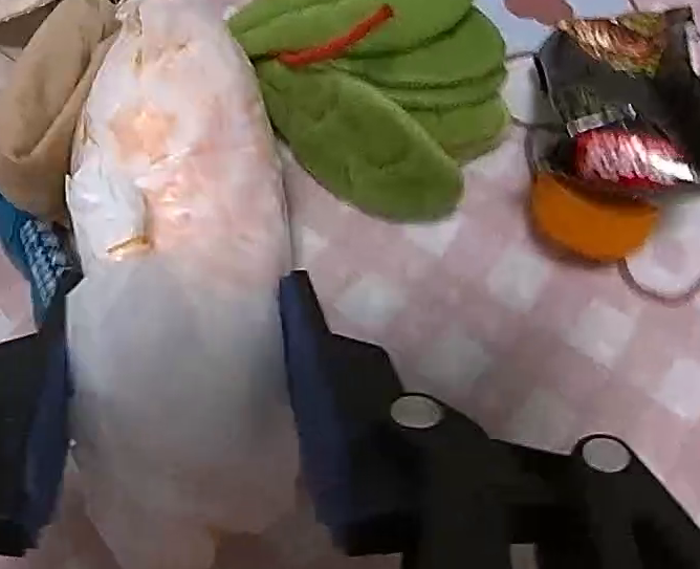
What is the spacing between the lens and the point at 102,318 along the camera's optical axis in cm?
9.4

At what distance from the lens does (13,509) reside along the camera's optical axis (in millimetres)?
63

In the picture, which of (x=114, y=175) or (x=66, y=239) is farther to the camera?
(x=66, y=239)

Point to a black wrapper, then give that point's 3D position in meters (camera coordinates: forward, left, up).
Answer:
[633, 103], at (0.124, -0.061, 0.034)

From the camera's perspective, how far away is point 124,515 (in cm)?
9.7

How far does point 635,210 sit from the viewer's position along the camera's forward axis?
12.8 cm

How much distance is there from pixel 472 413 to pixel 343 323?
0.118 feet

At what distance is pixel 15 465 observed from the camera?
0.07 metres

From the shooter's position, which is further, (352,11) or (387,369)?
(352,11)

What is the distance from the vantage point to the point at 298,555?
126mm

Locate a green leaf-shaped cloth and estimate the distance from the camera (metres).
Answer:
(392, 71), 0.140 metres

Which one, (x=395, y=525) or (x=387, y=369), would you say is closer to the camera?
(x=395, y=525)

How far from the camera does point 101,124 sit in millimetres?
112

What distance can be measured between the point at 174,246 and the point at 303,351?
0.03 m

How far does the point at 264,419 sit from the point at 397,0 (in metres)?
0.10

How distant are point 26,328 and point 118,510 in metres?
0.08

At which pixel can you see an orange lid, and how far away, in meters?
[591, 218], 0.128 meters

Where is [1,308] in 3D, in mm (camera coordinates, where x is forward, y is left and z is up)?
(159, 93, -10)

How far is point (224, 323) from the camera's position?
103mm

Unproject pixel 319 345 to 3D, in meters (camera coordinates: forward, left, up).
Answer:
(0.097, 0.004, -0.009)
